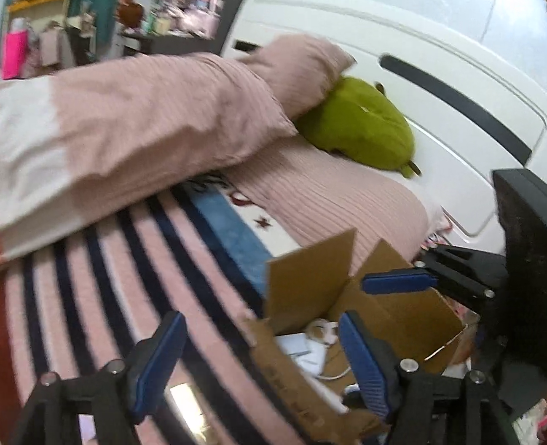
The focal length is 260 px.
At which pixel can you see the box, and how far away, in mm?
(306, 281), 271 mm

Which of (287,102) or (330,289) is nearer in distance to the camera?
(330,289)

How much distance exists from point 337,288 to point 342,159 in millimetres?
443

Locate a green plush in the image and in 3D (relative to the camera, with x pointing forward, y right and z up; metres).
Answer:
(360, 123), at (0.587, 0.218, 0.248)

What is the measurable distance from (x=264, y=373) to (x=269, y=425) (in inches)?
2.85

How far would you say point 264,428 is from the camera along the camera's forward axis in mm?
241

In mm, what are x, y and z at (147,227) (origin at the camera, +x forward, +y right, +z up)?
(436, -232, -6)

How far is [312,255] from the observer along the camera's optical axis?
0.855ft

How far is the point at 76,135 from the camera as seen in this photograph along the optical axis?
31.9 cm

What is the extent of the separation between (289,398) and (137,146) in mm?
434

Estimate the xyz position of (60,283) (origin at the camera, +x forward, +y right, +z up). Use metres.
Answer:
(0.294, -0.334, -0.088)

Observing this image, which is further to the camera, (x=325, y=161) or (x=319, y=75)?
(x=325, y=161)

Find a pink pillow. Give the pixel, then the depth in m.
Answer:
[347,205], 0.487 m

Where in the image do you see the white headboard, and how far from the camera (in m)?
(454, 86), 0.522 m

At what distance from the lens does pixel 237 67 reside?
1.532ft

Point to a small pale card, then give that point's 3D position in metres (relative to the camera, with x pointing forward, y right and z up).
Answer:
(188,402), at (0.243, -0.102, -0.214)

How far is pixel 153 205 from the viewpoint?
482 millimetres

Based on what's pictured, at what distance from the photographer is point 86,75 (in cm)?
36.9

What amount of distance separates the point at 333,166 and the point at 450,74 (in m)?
0.47

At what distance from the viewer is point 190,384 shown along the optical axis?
262mm

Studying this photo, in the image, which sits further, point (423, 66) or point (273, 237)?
point (423, 66)

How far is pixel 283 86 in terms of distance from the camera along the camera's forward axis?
49.7cm

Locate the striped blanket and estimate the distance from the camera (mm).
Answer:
[94, 297], 304 mm
